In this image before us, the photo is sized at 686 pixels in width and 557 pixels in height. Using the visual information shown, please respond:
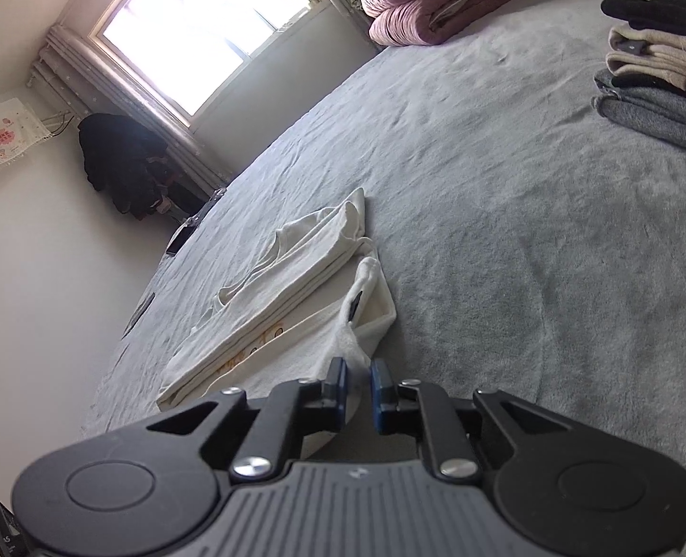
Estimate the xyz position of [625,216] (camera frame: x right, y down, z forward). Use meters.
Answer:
(0.157, -0.035, 0.147)

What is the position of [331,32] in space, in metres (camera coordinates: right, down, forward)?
(-0.093, -1.705, 2.018)

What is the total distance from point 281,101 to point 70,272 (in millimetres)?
1868

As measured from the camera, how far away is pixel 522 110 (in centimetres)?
28.7

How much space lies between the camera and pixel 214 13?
1.986 metres

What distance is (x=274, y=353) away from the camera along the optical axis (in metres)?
0.291

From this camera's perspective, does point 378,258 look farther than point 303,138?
No

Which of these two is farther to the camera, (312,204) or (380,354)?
(312,204)

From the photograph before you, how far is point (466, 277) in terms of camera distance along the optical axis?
0.689ft

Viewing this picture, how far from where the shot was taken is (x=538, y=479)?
1.85 inches

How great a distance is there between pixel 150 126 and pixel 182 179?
0.519m

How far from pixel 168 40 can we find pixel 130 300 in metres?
2.012

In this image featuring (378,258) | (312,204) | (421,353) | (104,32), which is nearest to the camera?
(421,353)

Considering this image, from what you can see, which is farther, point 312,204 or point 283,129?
point 283,129

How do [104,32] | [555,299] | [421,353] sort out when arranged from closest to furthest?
[555,299], [421,353], [104,32]

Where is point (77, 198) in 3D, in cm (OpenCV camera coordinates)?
(-192.0, -57.4, 196.6)

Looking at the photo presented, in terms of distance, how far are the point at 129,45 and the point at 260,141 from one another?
151.0 centimetres

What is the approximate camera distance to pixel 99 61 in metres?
1.829

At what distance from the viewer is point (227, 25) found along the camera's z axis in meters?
2.063

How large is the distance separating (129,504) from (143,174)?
104.69 inches

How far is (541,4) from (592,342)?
702mm

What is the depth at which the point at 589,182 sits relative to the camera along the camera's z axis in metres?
0.178

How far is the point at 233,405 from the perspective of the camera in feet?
0.262
